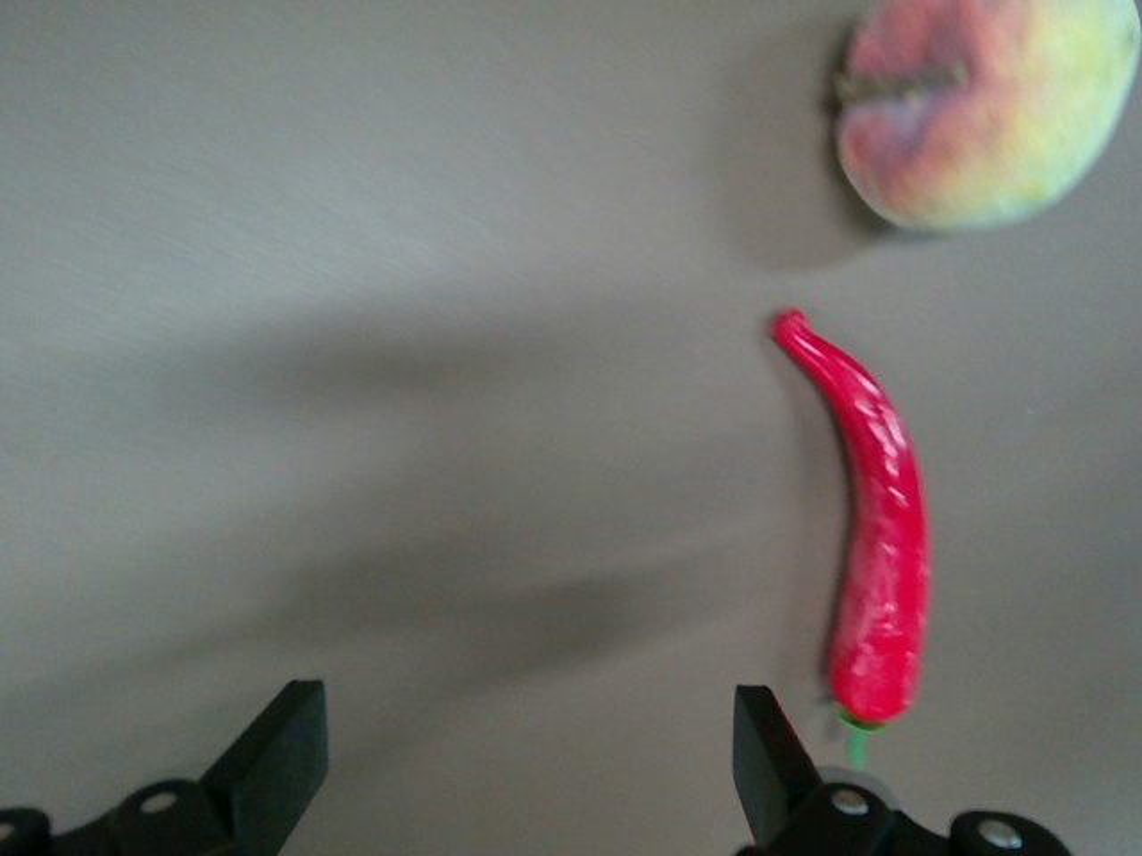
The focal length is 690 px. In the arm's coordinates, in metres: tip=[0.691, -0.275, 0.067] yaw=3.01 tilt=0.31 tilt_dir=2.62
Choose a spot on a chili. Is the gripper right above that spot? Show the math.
Chili: pixel (878, 535)
Going straight down, the gripper lands at: (483, 577)
Gap right in the picture ≈ 0.143 m
Gap up in the picture ≈ 0.005 m
Picture right, in the arm's axes = (cos(yaw), sin(yaw)) = (cos(3.01), sin(3.01)) = (-0.991, 0.131)
Picture up, in the arm's axes = (-sin(yaw), cos(yaw)) = (-0.131, -0.991)
Move = gap right · picture right + gap up · picture up = 0.143 · (-0.991, 0.131) + 0.005 · (-0.131, -0.991) = (-0.142, 0.014) m
Goal = tip + move = (0.691, -0.275) + (-0.142, 0.014) = (0.549, -0.261) m
Length of the move = √((-0.142)² + 0.014²) = 0.143 m
Lined up (within 0.02 m)? 0.143 ≥ 0.02, so no
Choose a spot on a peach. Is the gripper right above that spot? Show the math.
Peach: pixel (987, 107)
Going straight down, the gripper lands at: (483, 577)
Gap right in the picture ≈ 0.134 m
Gap up in the picture ≈ 0.141 m
Picture right, in the arm's axes = (cos(yaw), sin(yaw)) = (cos(3.01), sin(3.01)) = (-0.991, 0.131)
Picture up, in the arm's axes = (-sin(yaw), cos(yaw)) = (-0.131, -0.991)
Move = gap right · picture right + gap up · picture up = 0.134 · (-0.991, 0.131) + 0.141 · (-0.131, -0.991) = (-0.151, -0.122) m
Goal = tip + move = (0.691, -0.275) + (-0.151, -0.122) = (0.540, -0.397) m
Length of the move = √((-0.151)² + (-0.122)²) = 0.194 m
Lined up (within 0.02 m)? 0.194 ≥ 0.02, so no
